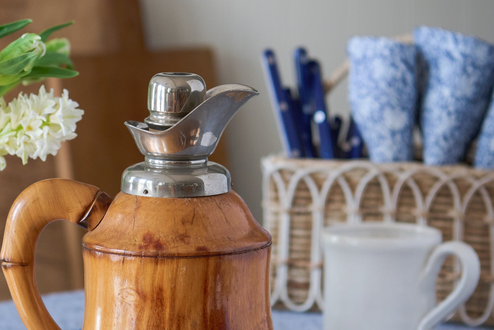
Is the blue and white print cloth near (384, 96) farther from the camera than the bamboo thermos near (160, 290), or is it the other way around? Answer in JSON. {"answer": "blue and white print cloth"}
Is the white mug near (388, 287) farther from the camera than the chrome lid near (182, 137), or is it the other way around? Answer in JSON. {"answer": "white mug"}
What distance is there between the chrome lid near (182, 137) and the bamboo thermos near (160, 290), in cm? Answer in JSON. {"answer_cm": 9.5}
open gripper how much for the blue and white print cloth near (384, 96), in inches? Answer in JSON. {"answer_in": 2.7}
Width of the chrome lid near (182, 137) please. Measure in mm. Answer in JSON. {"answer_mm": 77}
